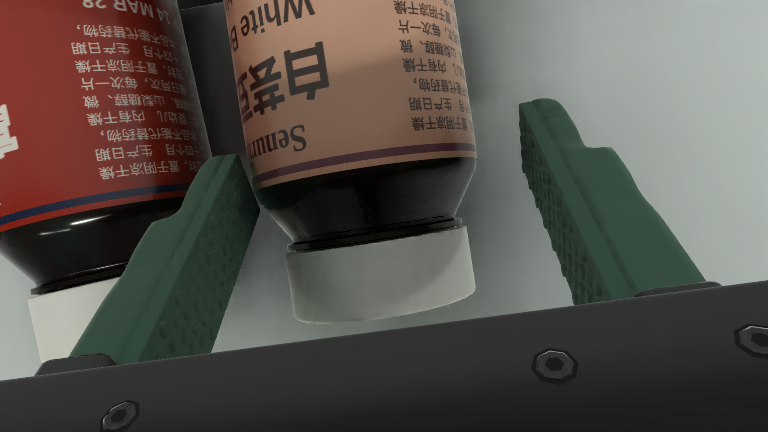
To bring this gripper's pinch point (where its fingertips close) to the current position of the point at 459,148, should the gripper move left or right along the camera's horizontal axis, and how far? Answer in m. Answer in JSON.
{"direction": "right", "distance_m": 0.020}

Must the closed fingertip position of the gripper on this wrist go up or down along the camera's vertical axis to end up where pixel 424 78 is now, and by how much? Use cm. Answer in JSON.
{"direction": "up", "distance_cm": 1.9}

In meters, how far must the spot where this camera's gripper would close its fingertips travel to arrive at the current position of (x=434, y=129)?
0.022

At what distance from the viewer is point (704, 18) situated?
0.595 feet

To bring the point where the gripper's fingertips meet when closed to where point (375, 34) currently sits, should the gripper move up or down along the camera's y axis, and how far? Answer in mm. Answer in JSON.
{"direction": "up", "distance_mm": 28}

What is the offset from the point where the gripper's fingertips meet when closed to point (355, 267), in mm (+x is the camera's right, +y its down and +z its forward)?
(-6, 28, -15)

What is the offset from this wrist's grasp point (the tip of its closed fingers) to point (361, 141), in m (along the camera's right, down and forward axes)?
(-0.005, -0.002, -0.022)

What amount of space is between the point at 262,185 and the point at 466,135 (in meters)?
0.056

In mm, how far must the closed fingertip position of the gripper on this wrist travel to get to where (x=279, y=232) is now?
65

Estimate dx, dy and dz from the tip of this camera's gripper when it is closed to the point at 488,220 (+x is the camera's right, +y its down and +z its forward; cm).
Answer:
(3.7, 1.7, 3.9)

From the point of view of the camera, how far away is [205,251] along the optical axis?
12.1cm

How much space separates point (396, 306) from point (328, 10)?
74 millimetres

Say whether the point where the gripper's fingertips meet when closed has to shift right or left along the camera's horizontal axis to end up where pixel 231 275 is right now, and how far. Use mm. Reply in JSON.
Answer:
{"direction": "left", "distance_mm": 36}

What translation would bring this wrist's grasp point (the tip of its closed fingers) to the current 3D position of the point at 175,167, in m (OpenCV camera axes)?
(-0.059, 0.002, 0.004)

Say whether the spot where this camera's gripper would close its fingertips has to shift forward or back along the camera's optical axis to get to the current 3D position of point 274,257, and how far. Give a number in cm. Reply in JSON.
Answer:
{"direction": "forward", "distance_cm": 4.9}

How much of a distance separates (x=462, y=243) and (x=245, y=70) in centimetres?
7.4

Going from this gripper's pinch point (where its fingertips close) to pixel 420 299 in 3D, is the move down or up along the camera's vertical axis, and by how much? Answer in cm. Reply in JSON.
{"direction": "down", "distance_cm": 3.7}

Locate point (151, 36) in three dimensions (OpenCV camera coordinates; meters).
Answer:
(-0.067, -0.052, 0.158)

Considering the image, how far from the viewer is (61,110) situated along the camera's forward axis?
0.141 meters

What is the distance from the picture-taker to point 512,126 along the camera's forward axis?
7.46 inches
